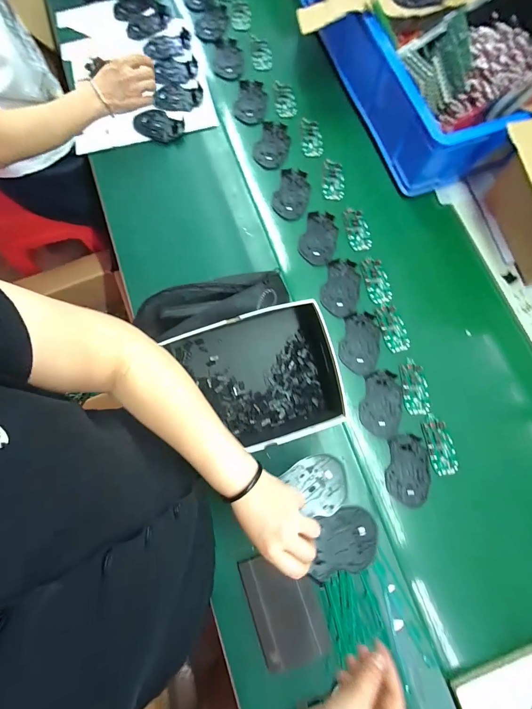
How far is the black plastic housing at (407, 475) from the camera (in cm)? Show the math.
Edge pixels: (410, 434), (410, 508)
True size: about 12.6 cm
Size in the image = 508 - 434 = 74 px
Focal length: about 310 px
Distance from the camera = focal length * true size / size in the image = 310 * 12.6 / 74 = 52.8 cm
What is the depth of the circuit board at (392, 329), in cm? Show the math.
Edge pixels: (384, 305), (400, 353)
True size: about 9.5 cm
Size in the image = sqrt((400 - 384)^2 + (353 - 305)^2) = 51 px
Distance from the camera = focal length * true size / size in the image = 310 * 9.5 / 51 = 57.7 cm
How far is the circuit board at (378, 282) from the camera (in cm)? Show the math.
Edge pixels: (370, 258), (382, 306)
True size: about 9.9 cm
Size in the image = sqrt((382 - 370)^2 + (306 - 258)^2) = 49 px
Distance from the camera = focal length * true size / size in the image = 310 * 9.9 / 49 = 62.6 cm
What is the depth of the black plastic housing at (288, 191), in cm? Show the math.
Edge pixels: (290, 168), (290, 221)
True size: about 11.3 cm
Size in the image = 221 - 168 = 53 px
Distance from the camera = focal length * true size / size in the image = 310 * 11.3 / 53 = 66.1 cm
